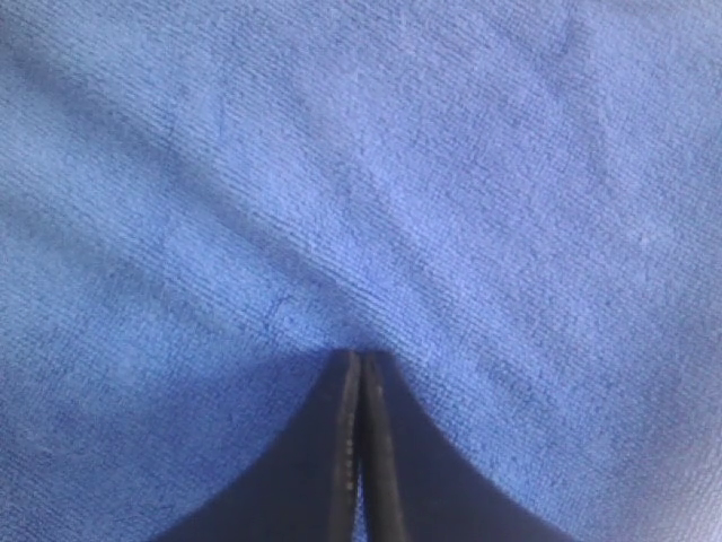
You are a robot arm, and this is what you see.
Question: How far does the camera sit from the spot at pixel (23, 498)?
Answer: 0.109 m

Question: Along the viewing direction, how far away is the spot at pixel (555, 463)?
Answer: 0.114 m

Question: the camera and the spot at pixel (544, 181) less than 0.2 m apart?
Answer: yes

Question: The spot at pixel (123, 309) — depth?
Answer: 0.107 m

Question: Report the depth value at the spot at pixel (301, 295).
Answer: 0.109 m

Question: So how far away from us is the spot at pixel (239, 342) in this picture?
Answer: 0.108 m

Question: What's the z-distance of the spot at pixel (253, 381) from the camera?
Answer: 0.109 m

